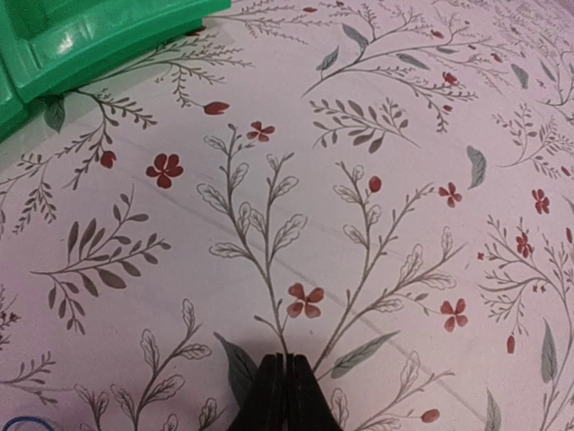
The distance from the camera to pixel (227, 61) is 15.3 centimetres.
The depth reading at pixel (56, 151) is 12.6 centimetres.
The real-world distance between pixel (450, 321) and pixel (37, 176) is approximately 20.3 centimetres.
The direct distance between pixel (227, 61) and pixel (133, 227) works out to 10.2 centimetres.
